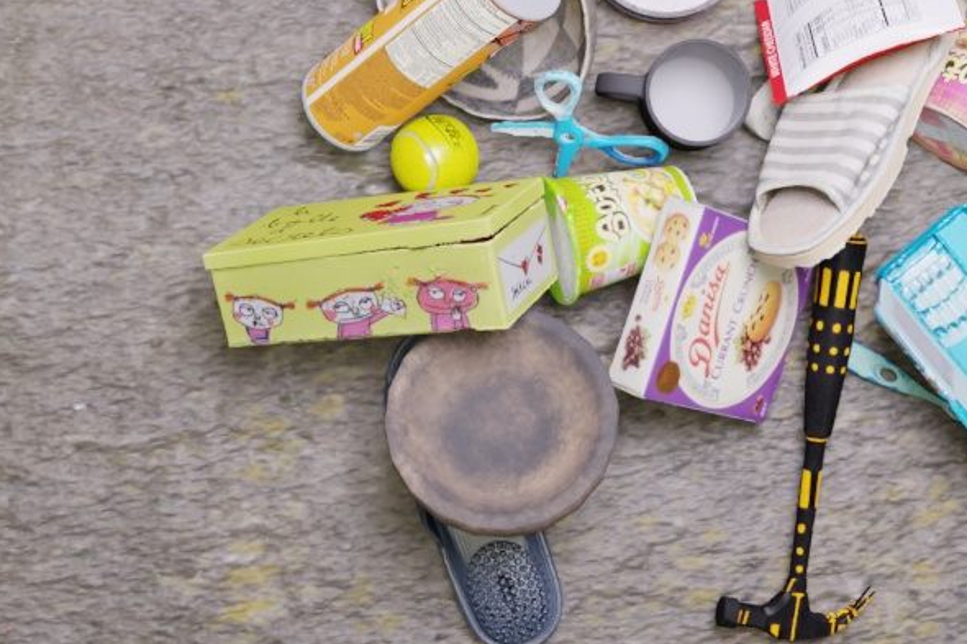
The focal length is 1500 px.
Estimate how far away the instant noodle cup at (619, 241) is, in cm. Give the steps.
Edge pixels: (544, 200), (695, 200)
True size parallel to the image plane ≈ 11.3 cm
Apparent size = 695 - 544 = 151 px
Distance from the camera = focal length * true size / apparent size = 1500 * 11.3 / 151 = 112.3 cm
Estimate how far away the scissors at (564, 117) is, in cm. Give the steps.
Edge pixels: (542, 73), (661, 165)
True size parallel to the image plane ≈ 11.1 cm
Apparent size = sqrt((661 - 542)^2 + (165 - 73)^2) = 150 px
Distance from the camera = focal length * true size / apparent size = 1500 * 11.1 / 150 = 111.0 cm
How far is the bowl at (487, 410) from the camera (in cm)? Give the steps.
Edge pixels: (384, 424), (617, 424)
True size parallel to the image plane ≈ 16.5 cm
Apparent size = 617 - 384 = 233 px
Distance from the camera = focal length * true size / apparent size = 1500 * 16.5 / 233 = 106.2 cm
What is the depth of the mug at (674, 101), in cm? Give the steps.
Edge pixels: (595, 91), (752, 91)
True size parallel to the image plane ≈ 11.8 cm
Apparent size = 752 - 595 = 157 px
Distance from the camera = focal length * true size / apparent size = 1500 * 11.8 / 157 = 112.7 cm
